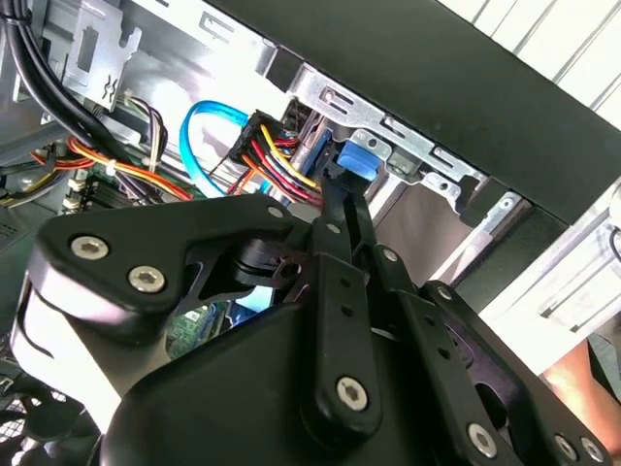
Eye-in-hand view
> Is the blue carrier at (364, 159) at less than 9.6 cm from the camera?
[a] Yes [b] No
[b] No
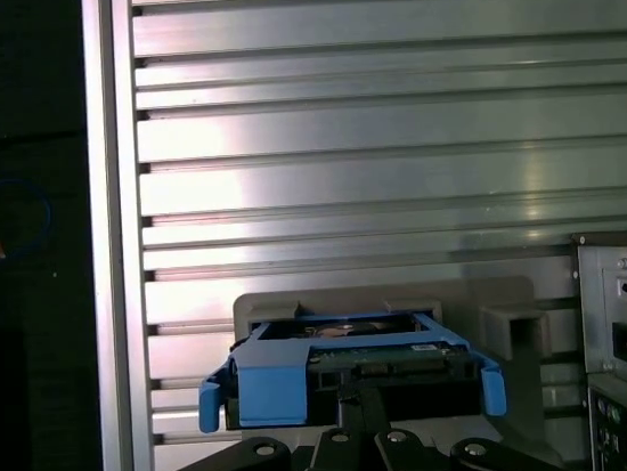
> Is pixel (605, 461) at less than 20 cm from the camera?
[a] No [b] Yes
[a] No
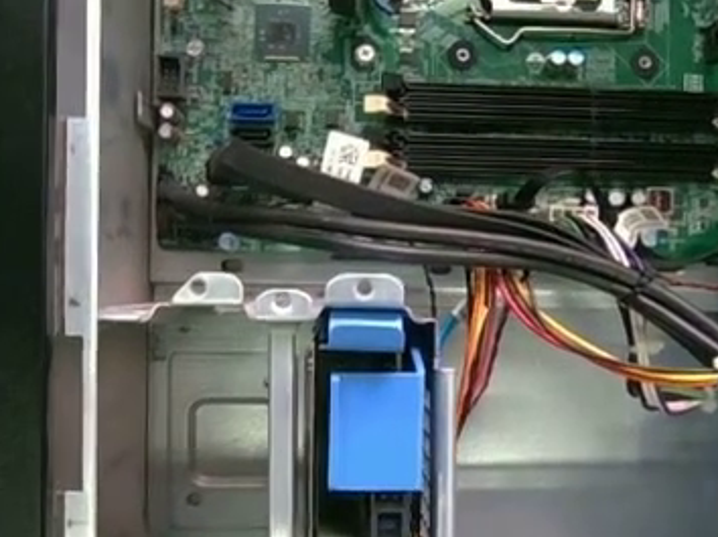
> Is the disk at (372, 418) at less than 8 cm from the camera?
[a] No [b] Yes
[a] No
